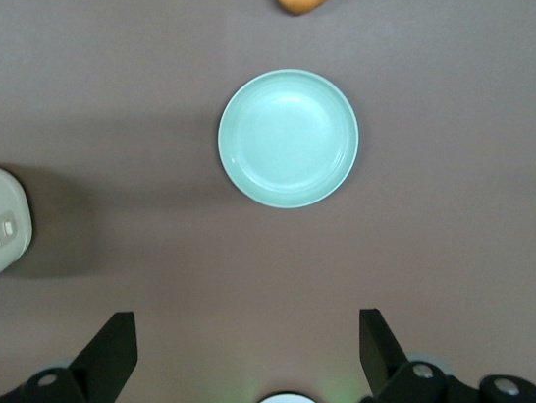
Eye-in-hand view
- How far must you still advance to be level with the pale green plate near <289, 139>, in m? Roughly is fine. Reply in plain English.
- Roughly 0.41 m.
- in gripper frame, up/down to the pale green plate near <289, 139>, in m? Roughly is fine. Reply in plain English.
- About 0.05 m up.
- left or right of the jaws: the pale green plate near <289, 139>
Reply in plain English.
- My answer: right.
